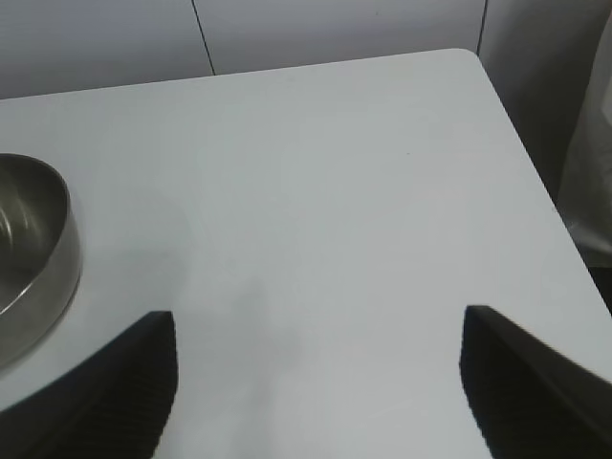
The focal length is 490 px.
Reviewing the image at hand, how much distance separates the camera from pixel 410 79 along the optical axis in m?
0.619

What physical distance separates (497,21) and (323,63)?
236 mm

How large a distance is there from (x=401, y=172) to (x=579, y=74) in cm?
39.9

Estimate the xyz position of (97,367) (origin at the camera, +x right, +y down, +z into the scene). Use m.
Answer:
(-0.039, 0.027, 0.091)

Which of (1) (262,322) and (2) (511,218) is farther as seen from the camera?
(2) (511,218)

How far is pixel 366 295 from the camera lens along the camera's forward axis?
394 millimetres

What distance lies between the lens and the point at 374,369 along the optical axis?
0.350m

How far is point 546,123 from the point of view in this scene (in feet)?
2.528

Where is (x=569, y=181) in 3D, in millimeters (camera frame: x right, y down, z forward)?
(319, -47, 607)

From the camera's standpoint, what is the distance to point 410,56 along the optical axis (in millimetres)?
657

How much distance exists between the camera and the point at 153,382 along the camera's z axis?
0.347 feet

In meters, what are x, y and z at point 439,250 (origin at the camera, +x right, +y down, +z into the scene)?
(0.112, 0.027, 0.422)

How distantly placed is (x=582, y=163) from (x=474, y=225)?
0.225 meters

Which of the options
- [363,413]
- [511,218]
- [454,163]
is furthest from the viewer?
[454,163]

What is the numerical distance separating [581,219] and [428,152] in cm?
23.3

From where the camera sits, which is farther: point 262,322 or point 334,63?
point 334,63

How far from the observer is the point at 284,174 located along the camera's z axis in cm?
51.0

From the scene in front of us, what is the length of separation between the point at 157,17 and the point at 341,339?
19.62 inches

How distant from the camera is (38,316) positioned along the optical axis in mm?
361

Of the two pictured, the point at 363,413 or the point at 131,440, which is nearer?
the point at 131,440

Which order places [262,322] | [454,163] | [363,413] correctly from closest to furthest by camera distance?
[363,413] → [262,322] → [454,163]

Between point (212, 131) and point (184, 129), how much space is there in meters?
0.036

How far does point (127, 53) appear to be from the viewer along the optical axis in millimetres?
678
